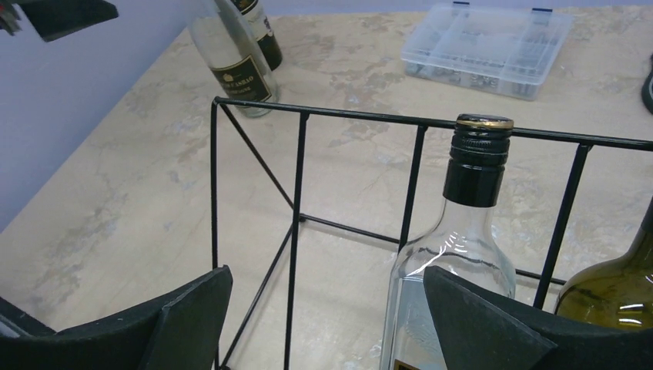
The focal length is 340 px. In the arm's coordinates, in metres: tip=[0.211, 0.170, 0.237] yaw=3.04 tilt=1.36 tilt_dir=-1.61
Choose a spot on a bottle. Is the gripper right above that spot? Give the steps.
Bottle: at (457, 247)
Going straight down, the gripper lands at: (391, 355)
Offset right in the picture ≈ 0.063 m
Offset up in the picture ≈ 0.025 m
Picture right, in the arm's axes = (cos(yaw), sin(yaw)) = (cos(3.04), sin(3.04)) = (-0.995, 0.101)
Picture up, in the arm's axes = (-sin(yaw), cos(yaw)) = (-0.101, -0.995)
Move = offset right × picture right + offset up × picture up = 0.063 × (-0.995, 0.101) + 0.025 × (-0.101, -0.995) = (-0.065, -0.019) m
Goal = tip + move = (0.211, 0.170) + (-0.065, -0.019) = (0.146, 0.151) m
Length of the move = √((-0.065)² + (-0.019)²) = 0.068 m
Lined up (within 0.02 m)? 0.068 ≥ 0.02, so no
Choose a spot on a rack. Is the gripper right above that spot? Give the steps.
Rack: at (588, 142)
Going straight down, the gripper lands at: (391, 355)
Offset right in the picture ≈ 0.134 m
Offset up in the picture ≈ 0.060 m
Picture right, in the arm's axes = (cos(yaw), sin(yaw)) = (cos(3.04), sin(3.04)) = (-0.995, 0.101)
Picture up, in the arm's axes = (-sin(yaw), cos(yaw)) = (-0.101, -0.995)
Move = offset right × picture right + offset up × picture up = 0.134 × (-0.995, 0.101) + 0.060 × (-0.101, -0.995) = (-0.139, -0.046) m
Goal = tip + move = (0.211, 0.170) + (-0.139, -0.046) = (0.072, 0.124) m
Length of the move = √((-0.139)² + (-0.046)²) = 0.146 m
Lined up (within 0.02 m)? 0.146 ≥ 0.02, so no
